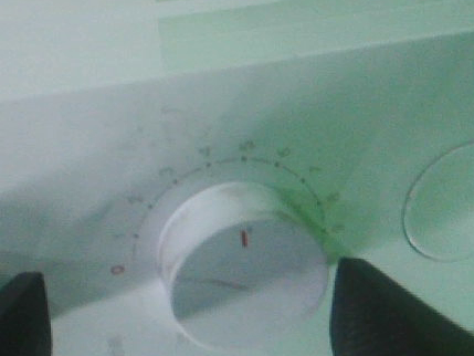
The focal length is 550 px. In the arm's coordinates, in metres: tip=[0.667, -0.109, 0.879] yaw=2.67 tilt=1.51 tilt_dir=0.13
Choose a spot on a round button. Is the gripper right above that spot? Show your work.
Round button: pixel (466, 199)
Going straight down, the gripper lands at: (183, 305)
Offset right in the image ~ -0.023 m, ignoring height (the point only appears right of the landing spot because of the viewpoint)
Offset up in the image ~ -0.002 m
Image right, in the arm's axes = (cos(yaw), sin(yaw)) = (cos(2.67), sin(2.67)) = (-0.891, 0.454)
Image up, in the arm's axes = (-sin(yaw), cos(yaw)) = (-0.454, -0.891)
Move = offset right * image right + offset up * image up = -0.023 * (-0.891, 0.454) + (-0.002) * (-0.454, -0.891) = (0.021, -0.009) m
Goal = tip + move = (0.667, -0.109) + (0.021, -0.009) = (0.688, -0.118) m
Length of the move = sqrt(0.021**2 + (-0.009)**2) = 0.023 m
Lined up (within 0.02 m)? 0.023 >= 0.02, so no
